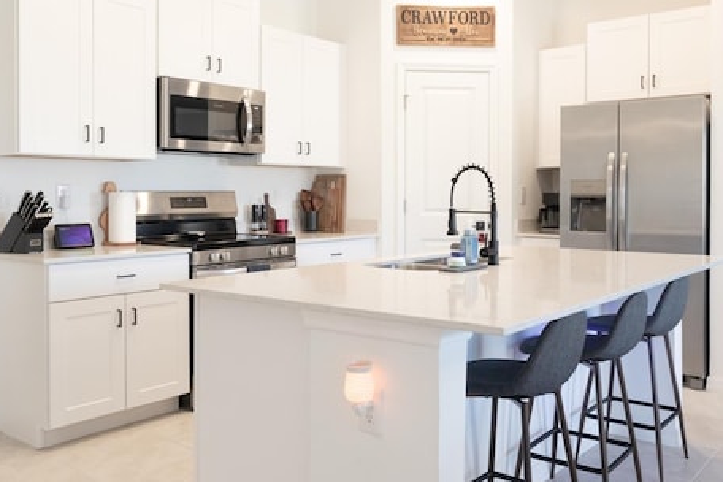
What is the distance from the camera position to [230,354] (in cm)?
230

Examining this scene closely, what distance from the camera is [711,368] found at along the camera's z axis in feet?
13.9

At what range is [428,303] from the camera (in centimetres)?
189

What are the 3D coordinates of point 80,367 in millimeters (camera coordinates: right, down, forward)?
(-1332, 597, 3422)

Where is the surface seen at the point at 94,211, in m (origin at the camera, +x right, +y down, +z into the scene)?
(-1.51, -0.17, 4.09)

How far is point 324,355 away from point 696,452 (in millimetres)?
2166

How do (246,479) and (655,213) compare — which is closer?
(246,479)

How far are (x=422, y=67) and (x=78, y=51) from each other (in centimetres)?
236

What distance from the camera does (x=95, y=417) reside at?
3514mm

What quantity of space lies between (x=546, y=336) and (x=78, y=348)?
233 centimetres

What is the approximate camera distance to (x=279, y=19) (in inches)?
205

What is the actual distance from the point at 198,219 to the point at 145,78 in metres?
0.97

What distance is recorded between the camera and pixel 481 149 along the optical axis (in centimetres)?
510

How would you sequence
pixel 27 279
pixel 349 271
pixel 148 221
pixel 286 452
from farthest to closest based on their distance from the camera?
pixel 148 221 > pixel 27 279 > pixel 349 271 > pixel 286 452

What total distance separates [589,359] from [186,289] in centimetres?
140

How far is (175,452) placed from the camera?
130 inches

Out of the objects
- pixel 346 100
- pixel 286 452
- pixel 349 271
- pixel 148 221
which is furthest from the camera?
pixel 346 100

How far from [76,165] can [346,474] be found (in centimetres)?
277

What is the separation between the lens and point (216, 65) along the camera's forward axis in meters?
4.36

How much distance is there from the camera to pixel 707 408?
3.90 metres

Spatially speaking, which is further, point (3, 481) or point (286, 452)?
point (3, 481)

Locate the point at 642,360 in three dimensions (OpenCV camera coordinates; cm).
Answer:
(134, 57, 334)

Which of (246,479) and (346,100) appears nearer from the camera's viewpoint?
(246,479)
